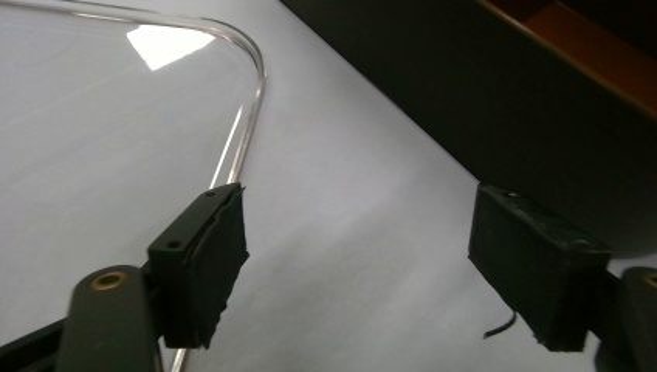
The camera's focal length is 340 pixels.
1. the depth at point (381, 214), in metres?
around 0.135 m
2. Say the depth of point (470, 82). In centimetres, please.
around 11.7 cm
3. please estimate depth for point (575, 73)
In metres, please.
around 0.088 m
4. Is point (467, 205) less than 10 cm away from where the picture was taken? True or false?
false
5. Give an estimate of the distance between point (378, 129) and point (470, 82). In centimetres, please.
around 4.6 cm
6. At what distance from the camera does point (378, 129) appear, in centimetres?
around 15.3 cm
